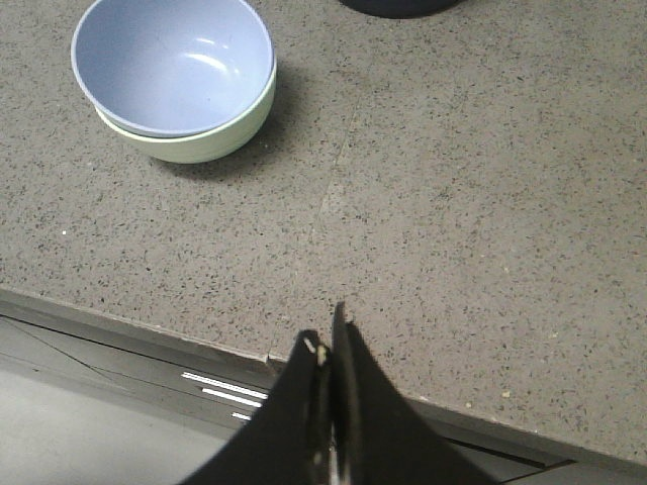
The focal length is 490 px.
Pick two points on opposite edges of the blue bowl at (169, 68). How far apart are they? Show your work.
Actual size ≈ 12.6 cm
Opposite edges: (73, 68), (272, 68)
Apparent size = 272 − 73 = 199 px
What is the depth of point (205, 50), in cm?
38.6
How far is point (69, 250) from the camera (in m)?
0.348
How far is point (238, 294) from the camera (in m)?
0.321
